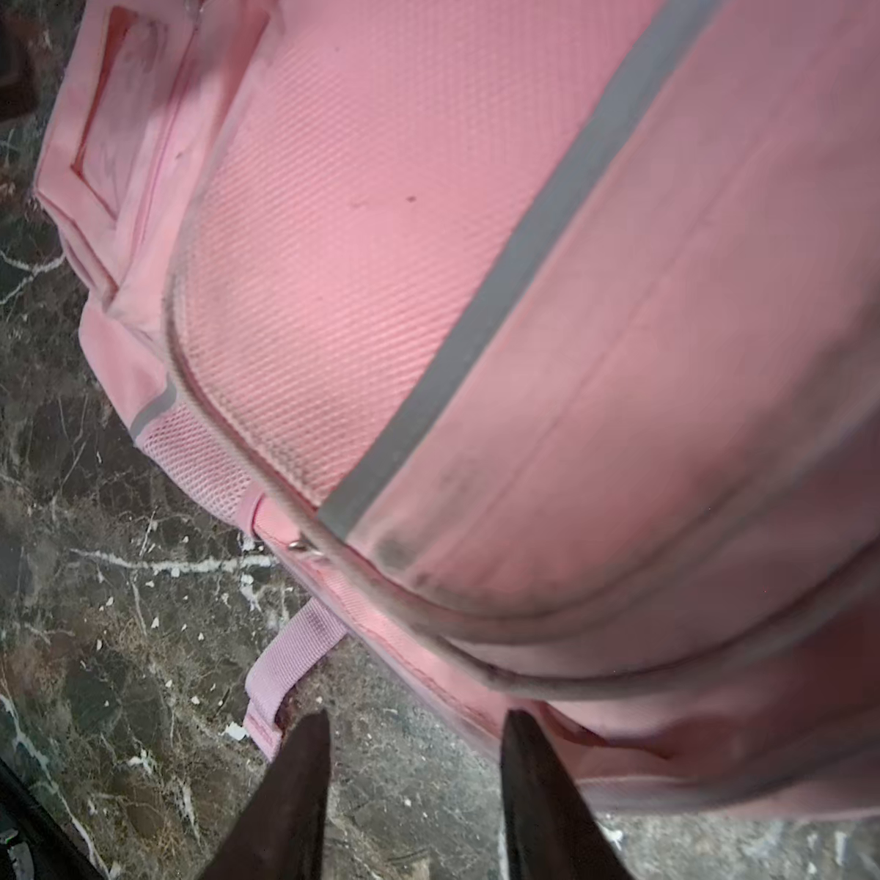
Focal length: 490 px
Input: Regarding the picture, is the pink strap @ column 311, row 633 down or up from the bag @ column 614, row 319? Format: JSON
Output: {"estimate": "down"}
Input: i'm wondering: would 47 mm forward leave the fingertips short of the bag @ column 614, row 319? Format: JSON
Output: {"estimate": false}
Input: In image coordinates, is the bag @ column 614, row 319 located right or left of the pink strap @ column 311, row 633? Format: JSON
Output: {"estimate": "right"}
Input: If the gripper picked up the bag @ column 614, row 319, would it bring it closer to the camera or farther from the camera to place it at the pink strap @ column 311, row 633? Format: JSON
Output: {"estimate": "farther"}
